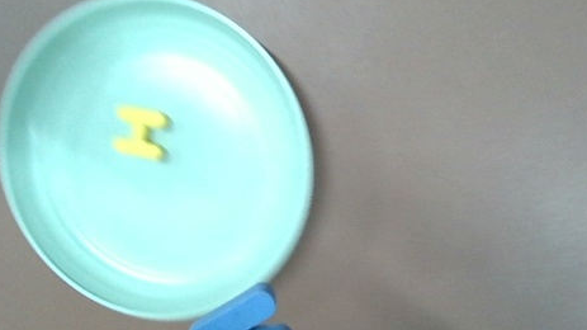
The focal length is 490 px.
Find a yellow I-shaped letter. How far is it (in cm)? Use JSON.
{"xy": [138, 145], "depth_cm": 31.3}
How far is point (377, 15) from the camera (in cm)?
28.8
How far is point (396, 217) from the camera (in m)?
0.313
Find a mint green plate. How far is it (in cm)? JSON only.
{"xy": [160, 215], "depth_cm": 32.8}
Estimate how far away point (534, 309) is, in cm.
31.4
